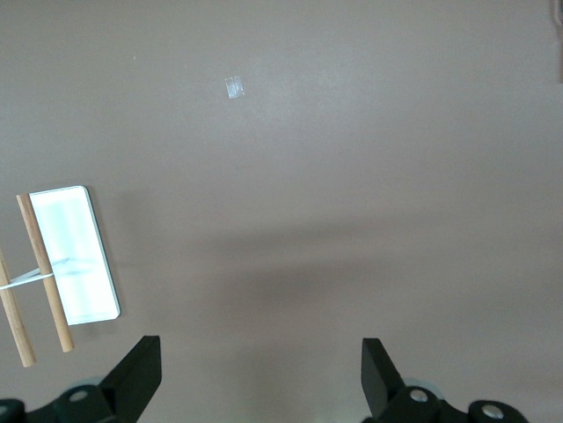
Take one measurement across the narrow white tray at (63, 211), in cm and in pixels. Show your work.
Real size ≈ 24.1 cm
Edge pixels: (57, 189), (95, 321)
Apparent size = √((95 − 57)² + (321 − 189)²) = 137 px
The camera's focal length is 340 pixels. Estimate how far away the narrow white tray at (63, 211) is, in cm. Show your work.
Distance = focal length × real size ÷ apparent size = 340 × 24.1 ÷ 137 = 59.8 cm
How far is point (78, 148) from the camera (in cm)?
56.0
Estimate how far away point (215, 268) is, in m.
0.589
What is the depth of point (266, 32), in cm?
51.7
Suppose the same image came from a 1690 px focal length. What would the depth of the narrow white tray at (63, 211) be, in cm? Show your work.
Distance = focal length × real size ÷ apparent size = 1690 × 24.1 ÷ 137 = 297.3 cm
